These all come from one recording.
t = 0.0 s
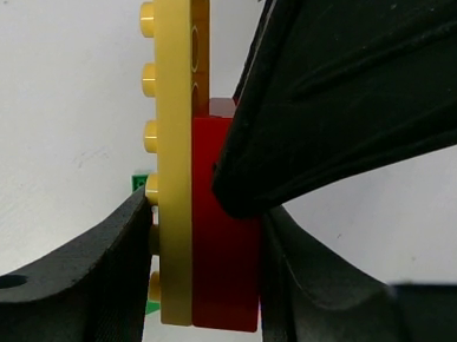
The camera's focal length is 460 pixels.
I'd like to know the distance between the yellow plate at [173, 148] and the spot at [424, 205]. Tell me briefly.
Estimated: 353 mm.
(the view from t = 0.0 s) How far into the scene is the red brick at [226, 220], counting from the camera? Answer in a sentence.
That's 128 mm.
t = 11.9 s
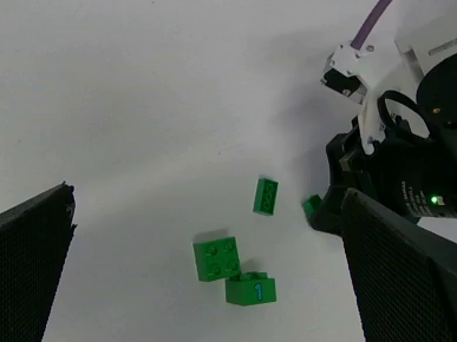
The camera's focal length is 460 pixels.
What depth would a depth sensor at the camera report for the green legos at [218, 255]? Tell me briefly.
Estimated at 385 mm.
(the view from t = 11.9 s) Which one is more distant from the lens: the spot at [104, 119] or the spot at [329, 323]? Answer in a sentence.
The more distant is the spot at [329, 323].
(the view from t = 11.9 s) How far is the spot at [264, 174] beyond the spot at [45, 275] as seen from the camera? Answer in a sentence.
I'd say 310 mm.
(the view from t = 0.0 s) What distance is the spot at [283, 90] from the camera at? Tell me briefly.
Somewhere near 106 mm.
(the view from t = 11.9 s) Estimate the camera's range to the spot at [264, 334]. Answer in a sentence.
I'd estimate 414 mm.
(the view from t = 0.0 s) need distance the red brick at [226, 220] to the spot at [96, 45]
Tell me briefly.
About 332 mm, straight-line.
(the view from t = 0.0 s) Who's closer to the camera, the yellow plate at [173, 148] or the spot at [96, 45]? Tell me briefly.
Closer: the yellow plate at [173, 148]
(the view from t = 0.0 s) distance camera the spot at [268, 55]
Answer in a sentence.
Its depth is about 102 mm.
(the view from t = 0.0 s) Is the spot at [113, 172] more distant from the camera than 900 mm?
No.
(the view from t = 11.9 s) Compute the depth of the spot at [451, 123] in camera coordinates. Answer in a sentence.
The spot at [451, 123] sits about 244 mm away.
